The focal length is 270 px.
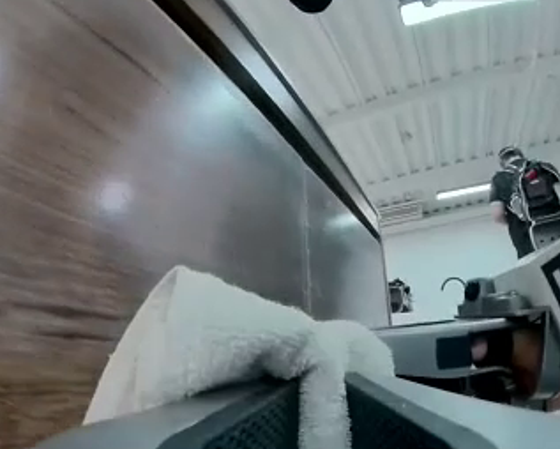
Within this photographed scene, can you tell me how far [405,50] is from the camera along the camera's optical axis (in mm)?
2325

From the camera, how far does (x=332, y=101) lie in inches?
123.62

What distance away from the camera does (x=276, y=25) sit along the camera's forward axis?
2.216m

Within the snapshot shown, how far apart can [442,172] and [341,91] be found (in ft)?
8.766

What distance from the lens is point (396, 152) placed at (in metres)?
4.027

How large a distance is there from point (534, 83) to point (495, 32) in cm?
112.8

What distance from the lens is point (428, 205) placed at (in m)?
4.898

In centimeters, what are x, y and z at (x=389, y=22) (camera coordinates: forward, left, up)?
(205.8, -96.3, 193.3)

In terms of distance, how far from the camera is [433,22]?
1961 mm

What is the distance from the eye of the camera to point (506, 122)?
3032mm

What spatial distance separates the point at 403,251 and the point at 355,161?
215.3 centimetres

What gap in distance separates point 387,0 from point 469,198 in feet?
13.597

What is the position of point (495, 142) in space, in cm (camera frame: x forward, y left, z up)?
(346.1, -347.2, 142.5)

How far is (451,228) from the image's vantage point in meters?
4.704

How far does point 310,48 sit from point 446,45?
1.417 m

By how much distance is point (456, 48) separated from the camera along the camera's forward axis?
216.8cm

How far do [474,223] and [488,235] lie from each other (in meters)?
0.380

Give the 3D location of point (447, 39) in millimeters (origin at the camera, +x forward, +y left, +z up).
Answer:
(2099, -1627, 1925)
